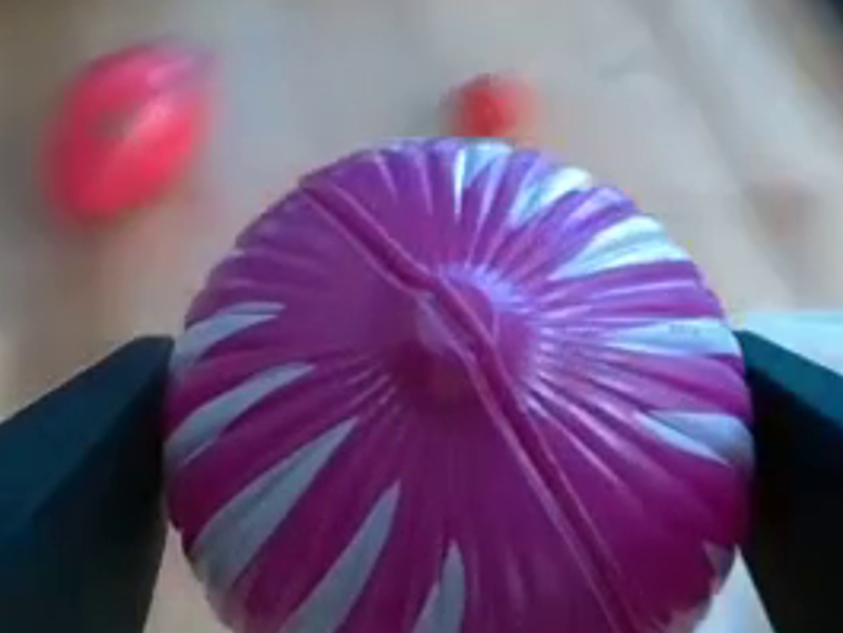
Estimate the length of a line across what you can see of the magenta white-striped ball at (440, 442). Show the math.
Real size ≈ 4.9 cm
Opposite edges: (167, 442), (749, 442)
Size in the image = 749 - 167 = 582 px
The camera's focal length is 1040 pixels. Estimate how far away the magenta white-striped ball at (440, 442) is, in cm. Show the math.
Distance from the camera = focal length × real size / size in the image = 1040 × 4.9 / 582 = 8.8 cm
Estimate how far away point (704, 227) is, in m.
0.384
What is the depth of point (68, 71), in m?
0.411
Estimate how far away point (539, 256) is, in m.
0.089
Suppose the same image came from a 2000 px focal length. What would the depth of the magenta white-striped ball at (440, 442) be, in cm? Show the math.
Distance from the camera = focal length × real size / size in the image = 2000 × 4.9 / 582 = 16.8 cm
